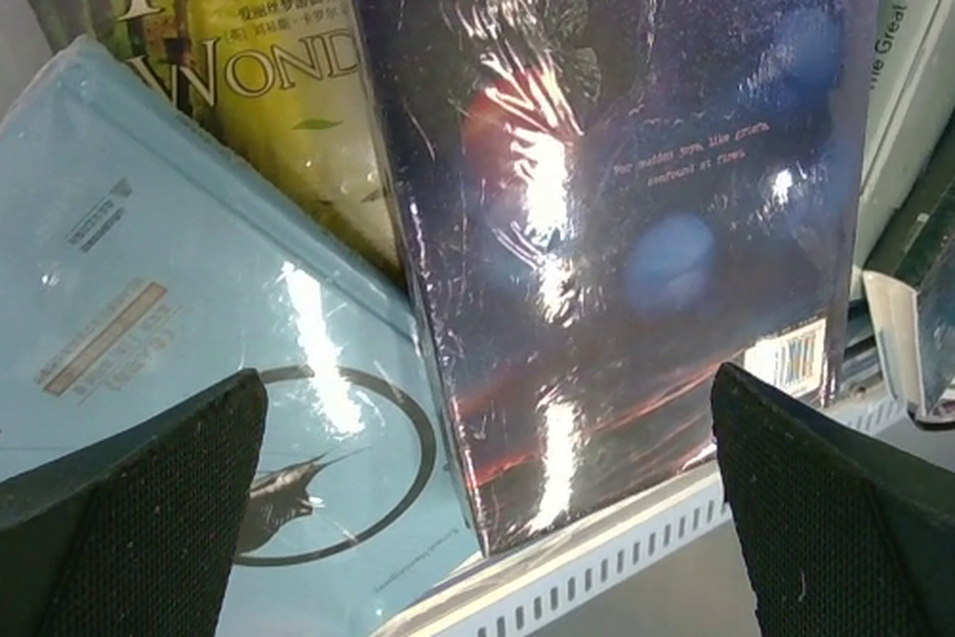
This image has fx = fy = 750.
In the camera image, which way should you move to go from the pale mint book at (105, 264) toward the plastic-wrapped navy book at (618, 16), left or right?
right
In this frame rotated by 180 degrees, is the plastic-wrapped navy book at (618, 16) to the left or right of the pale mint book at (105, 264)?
left
